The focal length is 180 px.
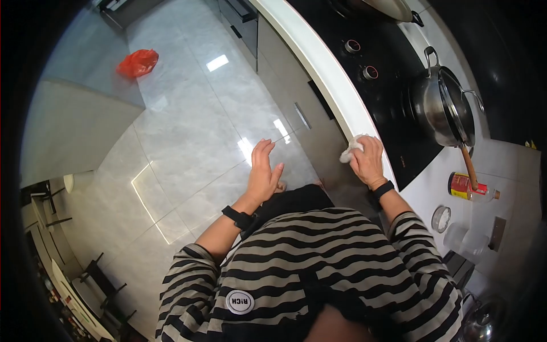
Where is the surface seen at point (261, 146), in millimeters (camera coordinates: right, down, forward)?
(-56, -81, 396)

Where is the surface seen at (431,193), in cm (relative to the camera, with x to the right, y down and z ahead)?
(58.7, 4.9, 53.0)

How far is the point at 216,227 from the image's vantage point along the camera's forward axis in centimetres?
34.3

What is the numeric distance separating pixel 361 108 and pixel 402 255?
0.384m

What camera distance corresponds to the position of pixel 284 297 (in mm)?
171

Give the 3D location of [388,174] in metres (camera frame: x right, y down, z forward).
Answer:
(0.315, -0.022, 0.475)

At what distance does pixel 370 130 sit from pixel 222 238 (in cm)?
47.1

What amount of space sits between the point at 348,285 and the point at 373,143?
357 mm

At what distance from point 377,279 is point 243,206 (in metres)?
0.299

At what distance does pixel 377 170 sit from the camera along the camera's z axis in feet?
1.383

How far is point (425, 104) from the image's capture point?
349 mm

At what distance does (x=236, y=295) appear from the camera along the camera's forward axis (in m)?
0.168

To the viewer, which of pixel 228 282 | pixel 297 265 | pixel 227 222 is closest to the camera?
pixel 228 282

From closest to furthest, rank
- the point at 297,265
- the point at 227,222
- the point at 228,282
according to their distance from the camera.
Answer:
the point at 228,282, the point at 297,265, the point at 227,222

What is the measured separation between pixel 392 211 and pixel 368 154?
0.159 meters

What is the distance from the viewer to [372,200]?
44.6 cm

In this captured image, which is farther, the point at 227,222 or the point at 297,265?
the point at 227,222

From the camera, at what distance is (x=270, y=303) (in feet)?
0.538

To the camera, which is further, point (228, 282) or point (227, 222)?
point (227, 222)

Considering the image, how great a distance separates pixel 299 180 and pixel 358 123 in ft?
2.779

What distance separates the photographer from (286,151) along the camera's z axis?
121.0 centimetres

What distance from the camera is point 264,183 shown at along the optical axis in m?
0.380
